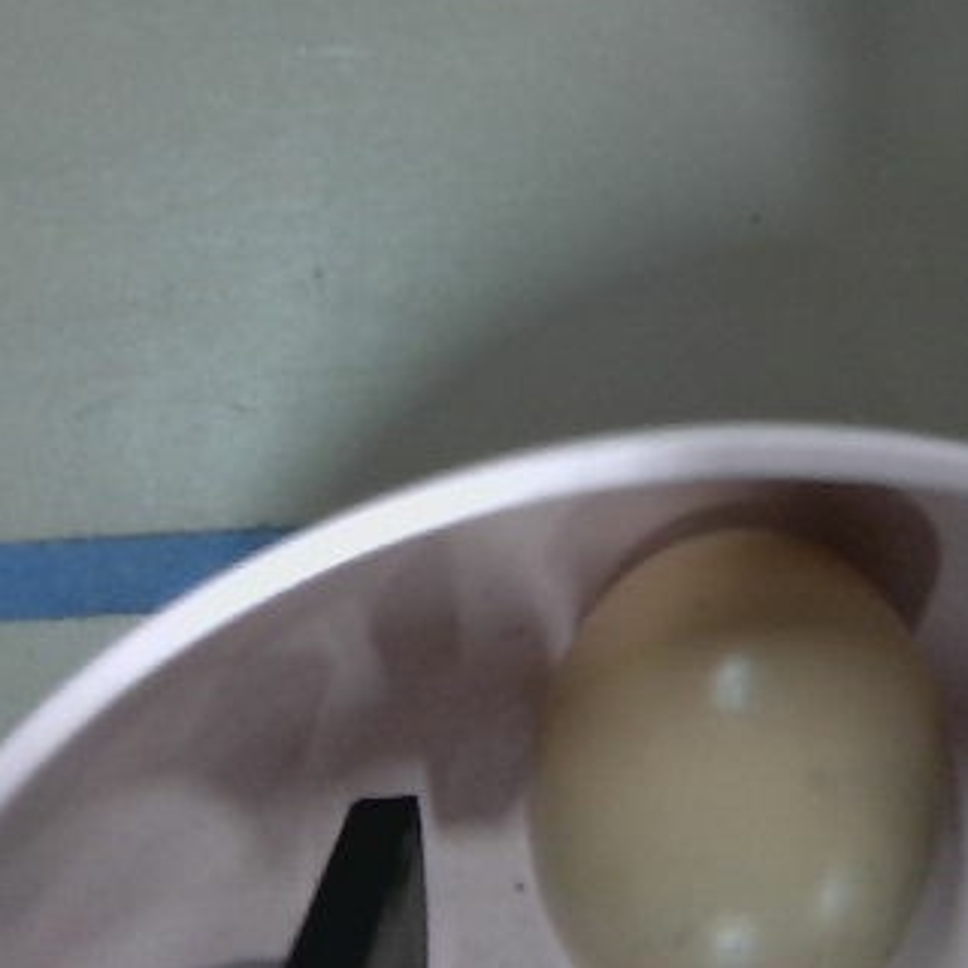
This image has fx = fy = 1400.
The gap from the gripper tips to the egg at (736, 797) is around 3 centimetres.
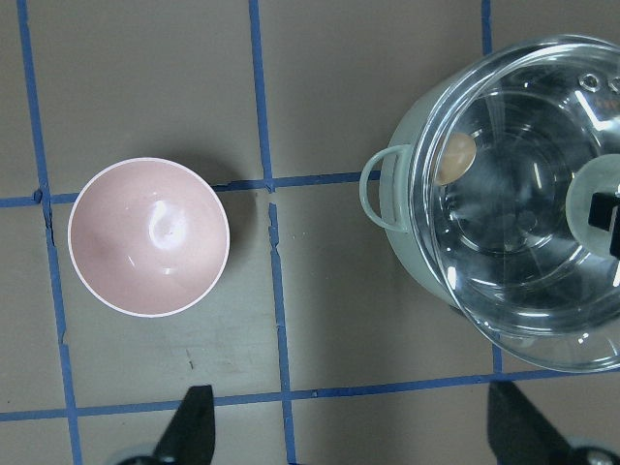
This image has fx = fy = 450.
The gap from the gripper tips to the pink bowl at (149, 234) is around 37 centimetres.
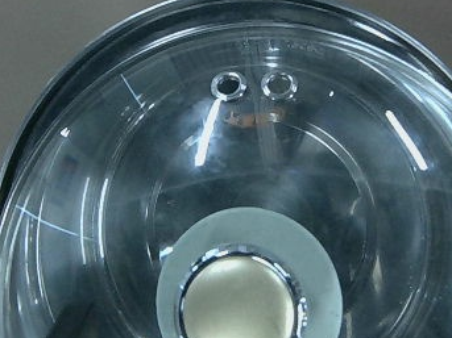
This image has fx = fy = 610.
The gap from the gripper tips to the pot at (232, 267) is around 5 centimetres.
